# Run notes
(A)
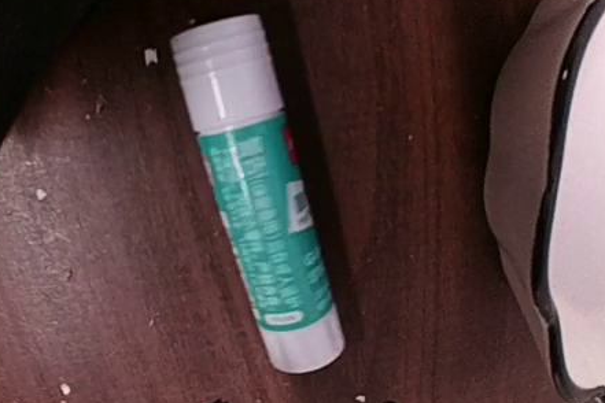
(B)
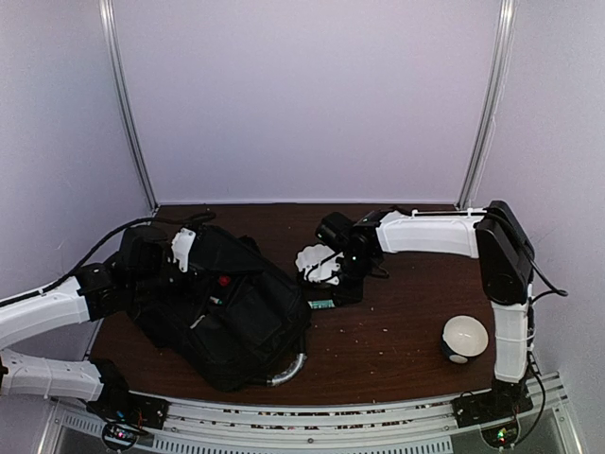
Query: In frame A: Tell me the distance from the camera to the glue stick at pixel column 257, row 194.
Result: Approximately 3.7 inches.
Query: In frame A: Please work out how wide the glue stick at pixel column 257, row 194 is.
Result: Looks like 0.7 inches.
